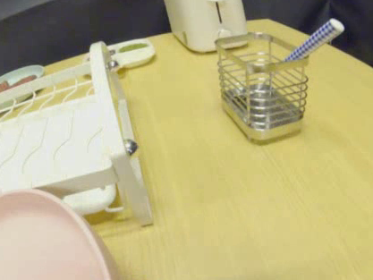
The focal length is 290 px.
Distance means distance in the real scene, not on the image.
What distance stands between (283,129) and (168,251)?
0.628 feet

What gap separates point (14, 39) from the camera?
65.2 cm

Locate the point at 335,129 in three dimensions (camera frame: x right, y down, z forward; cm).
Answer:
(18.5, -2.1, 32.1)

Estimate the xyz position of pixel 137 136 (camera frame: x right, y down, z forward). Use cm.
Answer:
(-6.0, -0.5, 35.1)

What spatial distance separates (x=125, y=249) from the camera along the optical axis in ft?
0.702

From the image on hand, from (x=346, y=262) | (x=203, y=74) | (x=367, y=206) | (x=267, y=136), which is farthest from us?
(x=203, y=74)

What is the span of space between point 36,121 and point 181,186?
290 mm

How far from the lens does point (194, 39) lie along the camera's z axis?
0.520 metres

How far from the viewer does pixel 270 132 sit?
0.986 feet

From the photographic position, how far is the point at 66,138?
359 mm

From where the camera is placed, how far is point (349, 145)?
0.294 m

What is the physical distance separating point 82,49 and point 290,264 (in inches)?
30.14

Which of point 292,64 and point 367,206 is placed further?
point 292,64

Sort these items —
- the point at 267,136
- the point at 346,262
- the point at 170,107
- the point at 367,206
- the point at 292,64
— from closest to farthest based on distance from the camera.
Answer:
the point at 346,262
the point at 367,206
the point at 292,64
the point at 267,136
the point at 170,107

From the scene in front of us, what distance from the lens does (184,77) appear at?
0.481 meters

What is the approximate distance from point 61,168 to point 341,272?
0.306 meters

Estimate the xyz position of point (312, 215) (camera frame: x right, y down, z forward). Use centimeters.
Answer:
(11.1, 6.8, 22.2)

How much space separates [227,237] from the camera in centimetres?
21.5

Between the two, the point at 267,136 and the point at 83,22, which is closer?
the point at 267,136

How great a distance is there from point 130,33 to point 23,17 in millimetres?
303

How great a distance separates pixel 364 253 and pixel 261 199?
0.364 ft

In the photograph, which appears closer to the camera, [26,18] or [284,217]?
[284,217]

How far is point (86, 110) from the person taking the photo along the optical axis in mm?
416
